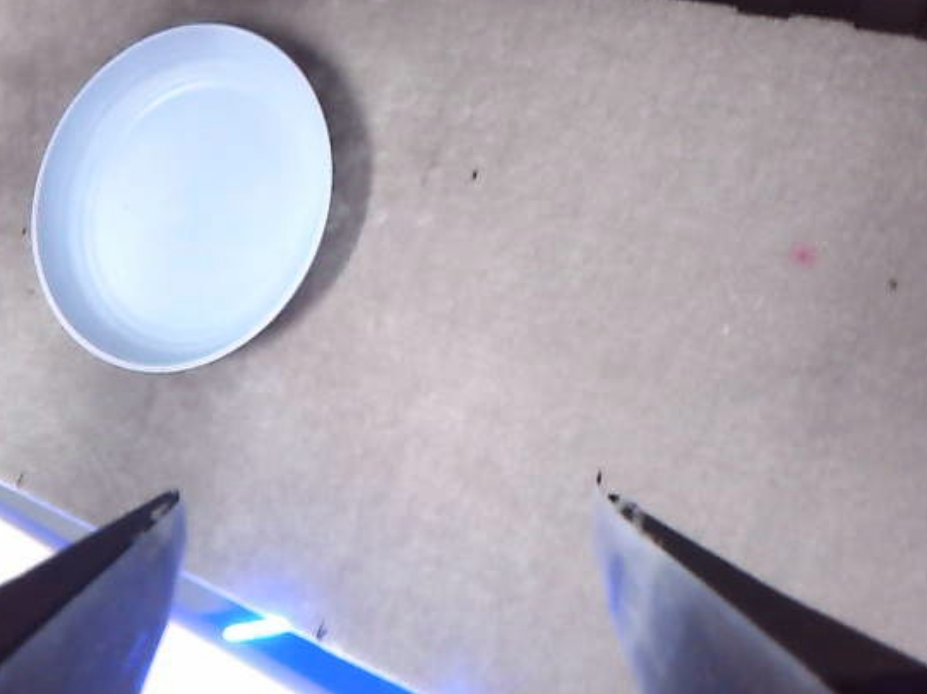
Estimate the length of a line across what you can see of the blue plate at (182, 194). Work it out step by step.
Actual size ≈ 20.0 cm
Edges: (126, 367), (239, 27)
Apparent size = √((239 − 126)² + (367 − 27)²) = 358 px
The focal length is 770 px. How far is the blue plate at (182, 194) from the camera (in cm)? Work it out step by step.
Depth = focal length × actual size / apparent size = 770 × 20.0 / 358 = 43.0 cm
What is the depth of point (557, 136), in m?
0.388
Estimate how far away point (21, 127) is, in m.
0.515
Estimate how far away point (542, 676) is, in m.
0.360
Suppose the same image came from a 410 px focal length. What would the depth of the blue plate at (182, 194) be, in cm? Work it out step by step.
Depth = focal length × actual size / apparent size = 410 × 20.0 / 358 = 22.9 cm
